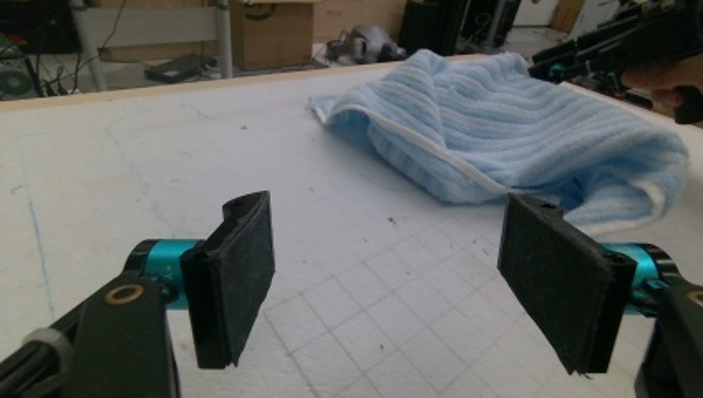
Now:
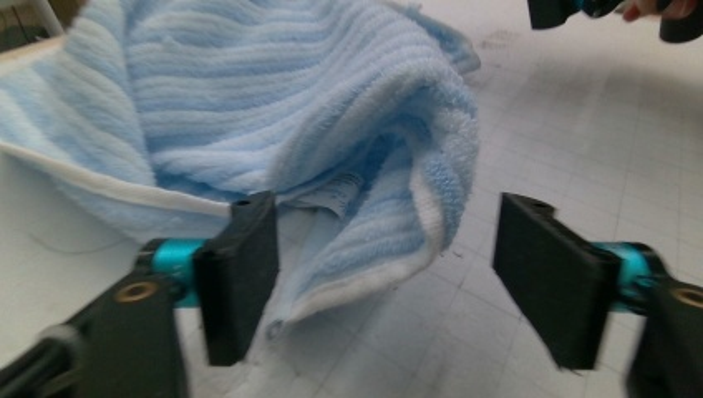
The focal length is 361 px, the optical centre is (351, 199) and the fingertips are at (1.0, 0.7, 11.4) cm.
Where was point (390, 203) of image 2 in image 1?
[615, 197]
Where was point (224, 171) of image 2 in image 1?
[486, 166]
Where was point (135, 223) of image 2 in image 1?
[452, 176]
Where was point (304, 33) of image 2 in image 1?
[523, 104]
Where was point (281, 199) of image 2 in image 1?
[519, 192]
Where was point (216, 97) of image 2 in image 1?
[469, 127]
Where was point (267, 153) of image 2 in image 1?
[509, 164]
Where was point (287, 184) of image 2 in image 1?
[530, 182]
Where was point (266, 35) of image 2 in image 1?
[501, 99]
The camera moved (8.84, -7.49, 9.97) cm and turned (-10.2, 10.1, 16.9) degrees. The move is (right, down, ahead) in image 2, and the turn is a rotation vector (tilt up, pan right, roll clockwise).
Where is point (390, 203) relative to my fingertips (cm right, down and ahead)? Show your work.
Match in image 1: (615, 197)
Lens distortion: small
With the camera's turn undone = (615, 197) rotated by (10.2, -10.1, -16.9) degrees = (515, 73)
Parallax in y = 73 - 203 = -130 px
Pixels from centre = 73 - 199 = -126 px
Depth = (focal length * move down - pixels from centre * move ahead) / parallax = (361 * (-7.49) - (-126) * 9.97) / (-130) = (-2703.89 - (-1256.22)) / (-130) = -1447.67 / (-130) = 11.1 cm
Right of the camera = (x - centre x) * depth / focal length = (390 - 351) * 11.1 / 361 = 1.2 cm
Down from the camera = (y - centre y) * depth / focal length = (203 - 199) * 11.1 / 361 = 0.1 cm
Offset = (right, down, depth) - fingertips = (1.2, 0.1, 11.1) - (1.0, 0.7, 11.4) = (0.2, -0.6, -0.3) cm
Between the fingers? yes
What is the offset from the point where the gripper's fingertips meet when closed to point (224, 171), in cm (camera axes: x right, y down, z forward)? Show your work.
Match in image 1: (486, 166)
Lens distortion: small
With the camera's turn undone = (486, 166) rotated by (10.2, -10.1, -16.9) degrees = (397, 74)
Parallax in x = 397 - 224 = 173 px
Pixels from centre = 397 - 351 = 46 px
Depth = (focal length * move right - pixels from centre * move ahead) / parallax = (361 * 8.84 - 46 * 9.97) / 173 = (3191.24 - 458.62) / 173 = 2732.62 / 173 = 15.8 cm
Right of the camera = (x - centre x) * depth / focal length = (224 - 351) * 15.8 / 361 = -5.6 cm
Down from the camera = (y - centre y) * depth / focal length = (171 - 199) * 15.8 / 361 = -1.2 cm
Offset = (right, down, depth) - fingertips = (-5.6, -1.2, 15.8) - (1.0, 0.7, 11.4) = (-6.6, -1.9, 4.4) cm
Between the fingers? no
